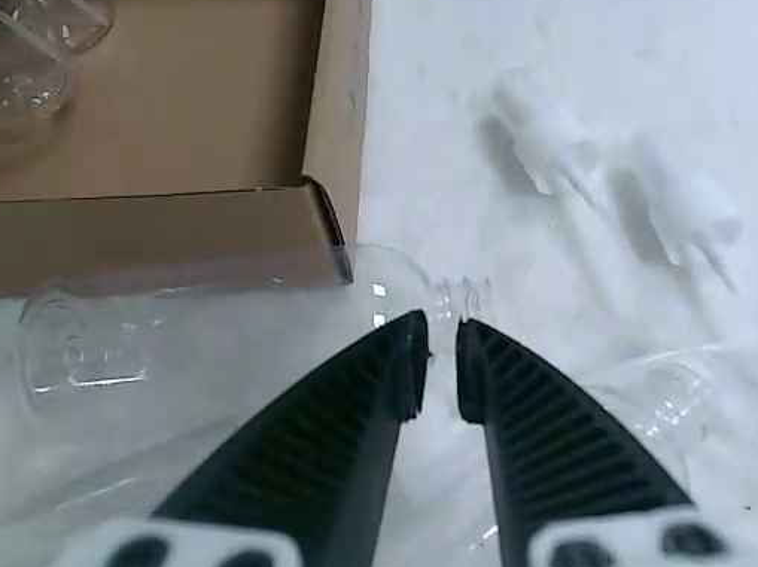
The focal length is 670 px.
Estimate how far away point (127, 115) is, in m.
0.247
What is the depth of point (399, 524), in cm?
17.7
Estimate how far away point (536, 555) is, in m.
0.074
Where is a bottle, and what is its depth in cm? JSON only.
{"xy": [152, 351], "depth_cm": 20.1}
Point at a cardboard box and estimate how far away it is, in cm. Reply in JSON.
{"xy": [209, 139], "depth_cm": 24.2}
